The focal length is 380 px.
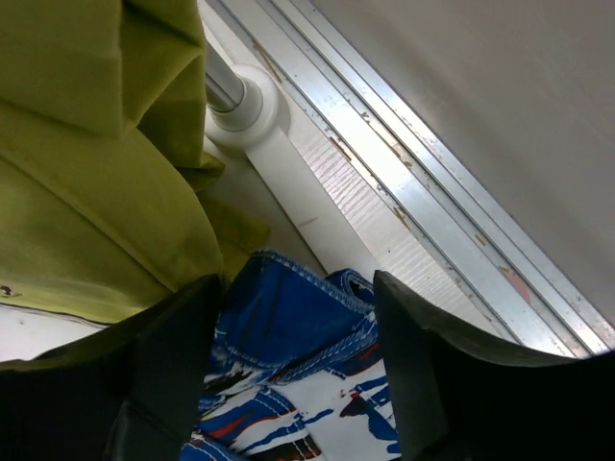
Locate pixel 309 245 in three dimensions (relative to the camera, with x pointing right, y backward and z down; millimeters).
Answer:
(0, -239, 8)

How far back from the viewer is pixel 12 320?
0.285m

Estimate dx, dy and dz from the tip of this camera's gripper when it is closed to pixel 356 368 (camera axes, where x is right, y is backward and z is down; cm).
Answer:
(2.7, -3.1, 4.5)

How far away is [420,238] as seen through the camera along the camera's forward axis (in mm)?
255

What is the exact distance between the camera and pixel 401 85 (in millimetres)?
263

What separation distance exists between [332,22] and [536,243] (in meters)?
0.210

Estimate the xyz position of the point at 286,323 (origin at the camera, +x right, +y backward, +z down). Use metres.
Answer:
(-0.009, -0.147, 0.035)

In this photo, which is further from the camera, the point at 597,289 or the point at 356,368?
the point at 597,289

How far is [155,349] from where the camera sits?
8.8cm

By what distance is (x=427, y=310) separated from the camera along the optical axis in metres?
0.101

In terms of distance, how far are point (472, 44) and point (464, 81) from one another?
0.027m

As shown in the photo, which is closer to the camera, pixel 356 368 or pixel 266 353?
pixel 266 353

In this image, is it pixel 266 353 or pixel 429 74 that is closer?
pixel 266 353

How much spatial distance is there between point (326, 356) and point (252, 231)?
0.370 feet

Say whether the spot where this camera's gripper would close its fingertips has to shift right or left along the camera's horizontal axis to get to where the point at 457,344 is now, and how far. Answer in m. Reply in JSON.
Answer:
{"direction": "right", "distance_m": 0.035}

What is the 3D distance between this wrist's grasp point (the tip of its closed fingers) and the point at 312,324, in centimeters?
1.8

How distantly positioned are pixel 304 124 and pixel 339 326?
162mm

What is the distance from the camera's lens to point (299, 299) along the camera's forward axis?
0.145m

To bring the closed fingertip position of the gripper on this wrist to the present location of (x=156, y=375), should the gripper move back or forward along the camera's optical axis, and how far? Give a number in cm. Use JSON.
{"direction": "back", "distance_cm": 6.1}

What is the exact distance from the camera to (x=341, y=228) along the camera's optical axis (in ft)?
0.777

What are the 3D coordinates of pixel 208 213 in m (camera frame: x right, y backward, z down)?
(-0.068, -0.255, -0.013)

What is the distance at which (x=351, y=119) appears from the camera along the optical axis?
0.271 m

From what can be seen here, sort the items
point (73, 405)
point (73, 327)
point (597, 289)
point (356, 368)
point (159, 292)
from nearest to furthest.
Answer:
point (73, 405)
point (159, 292)
point (356, 368)
point (597, 289)
point (73, 327)

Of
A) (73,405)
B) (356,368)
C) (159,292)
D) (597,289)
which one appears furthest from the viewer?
(597,289)

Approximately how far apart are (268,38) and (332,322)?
0.228 metres

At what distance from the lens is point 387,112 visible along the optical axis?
26.7cm

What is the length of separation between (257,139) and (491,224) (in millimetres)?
164
